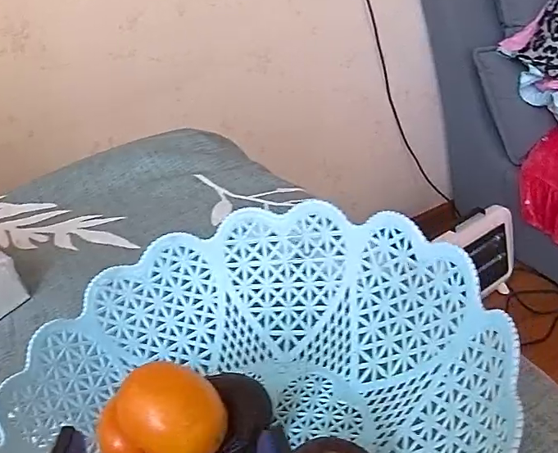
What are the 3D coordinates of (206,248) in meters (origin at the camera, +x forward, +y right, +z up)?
(0.268, -0.038, -0.012)

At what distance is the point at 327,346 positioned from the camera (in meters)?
0.240

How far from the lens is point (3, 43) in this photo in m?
0.971

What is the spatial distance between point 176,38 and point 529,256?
3.681 ft

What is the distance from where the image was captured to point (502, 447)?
0.126m

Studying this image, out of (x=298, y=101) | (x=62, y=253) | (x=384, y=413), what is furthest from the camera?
(x=298, y=101)

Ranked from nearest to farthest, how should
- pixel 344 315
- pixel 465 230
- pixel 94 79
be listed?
pixel 344 315, pixel 94 79, pixel 465 230

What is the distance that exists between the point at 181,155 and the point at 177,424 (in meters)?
0.380

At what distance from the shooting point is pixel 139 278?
0.854ft

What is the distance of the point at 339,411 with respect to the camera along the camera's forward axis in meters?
0.211

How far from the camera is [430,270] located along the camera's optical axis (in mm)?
207

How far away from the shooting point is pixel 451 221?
1638mm

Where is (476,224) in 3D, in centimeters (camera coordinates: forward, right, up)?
(123.7, 51.1, 2.3)

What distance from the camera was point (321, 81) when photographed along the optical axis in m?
1.339

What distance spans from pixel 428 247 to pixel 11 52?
1.094m

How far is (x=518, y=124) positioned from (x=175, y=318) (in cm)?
130.0

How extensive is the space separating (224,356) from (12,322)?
0.608ft

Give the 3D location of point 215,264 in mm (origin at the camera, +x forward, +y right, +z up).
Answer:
(267, -34, -20)

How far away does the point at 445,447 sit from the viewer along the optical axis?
16.2 centimetres

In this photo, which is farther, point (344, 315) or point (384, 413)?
point (344, 315)

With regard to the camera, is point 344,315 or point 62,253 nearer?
point 344,315

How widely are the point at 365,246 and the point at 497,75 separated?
1.247 meters

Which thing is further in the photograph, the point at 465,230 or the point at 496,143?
the point at 496,143
